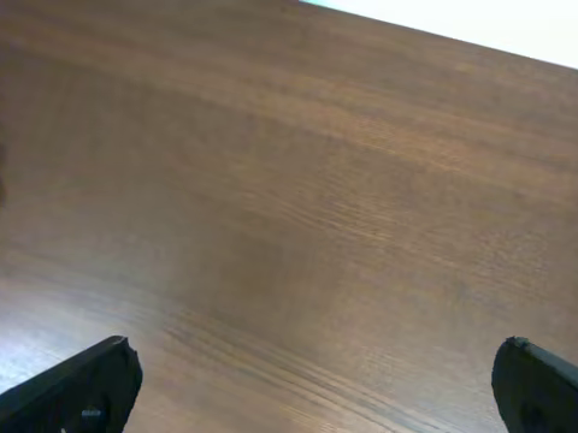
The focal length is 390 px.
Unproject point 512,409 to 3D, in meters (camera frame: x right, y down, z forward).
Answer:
(0.051, 0.044, 0.085)

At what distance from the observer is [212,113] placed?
462mm

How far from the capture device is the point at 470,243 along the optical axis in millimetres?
389

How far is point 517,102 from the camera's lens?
0.40 metres

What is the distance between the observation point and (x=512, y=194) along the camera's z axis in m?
0.39

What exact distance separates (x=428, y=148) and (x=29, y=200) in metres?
0.47

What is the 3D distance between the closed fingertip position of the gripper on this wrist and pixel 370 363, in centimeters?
32.7

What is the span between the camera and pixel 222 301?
428 millimetres

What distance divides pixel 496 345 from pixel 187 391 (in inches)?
12.65

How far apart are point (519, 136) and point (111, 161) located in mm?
461

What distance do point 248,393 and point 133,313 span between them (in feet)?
0.51

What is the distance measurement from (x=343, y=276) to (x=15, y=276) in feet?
1.26

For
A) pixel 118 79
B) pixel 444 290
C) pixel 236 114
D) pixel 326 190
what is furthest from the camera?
pixel 118 79

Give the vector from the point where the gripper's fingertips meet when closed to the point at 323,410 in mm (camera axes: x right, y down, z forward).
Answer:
(29, 162, 298)

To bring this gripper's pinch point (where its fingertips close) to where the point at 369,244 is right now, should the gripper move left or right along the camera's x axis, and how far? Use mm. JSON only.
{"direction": "right", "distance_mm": 79}

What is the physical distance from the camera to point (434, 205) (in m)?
0.40

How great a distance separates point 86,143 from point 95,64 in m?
0.10

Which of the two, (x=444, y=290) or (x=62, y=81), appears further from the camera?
(x=62, y=81)

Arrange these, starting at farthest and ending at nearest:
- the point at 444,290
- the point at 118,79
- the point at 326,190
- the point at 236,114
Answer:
the point at 118,79, the point at 236,114, the point at 326,190, the point at 444,290

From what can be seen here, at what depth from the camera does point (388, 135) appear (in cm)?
42.1

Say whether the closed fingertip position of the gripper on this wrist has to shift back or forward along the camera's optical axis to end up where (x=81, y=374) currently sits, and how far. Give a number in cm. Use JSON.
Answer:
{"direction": "back", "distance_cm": 1.8}

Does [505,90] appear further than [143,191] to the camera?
No

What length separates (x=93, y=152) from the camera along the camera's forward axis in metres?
0.48

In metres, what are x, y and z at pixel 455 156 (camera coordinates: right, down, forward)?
(0.178, -0.063, 0.404)

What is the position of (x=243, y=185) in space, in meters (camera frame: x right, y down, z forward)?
(-0.050, -0.034, 0.442)

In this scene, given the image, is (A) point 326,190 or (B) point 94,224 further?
(B) point 94,224

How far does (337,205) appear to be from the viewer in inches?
16.54
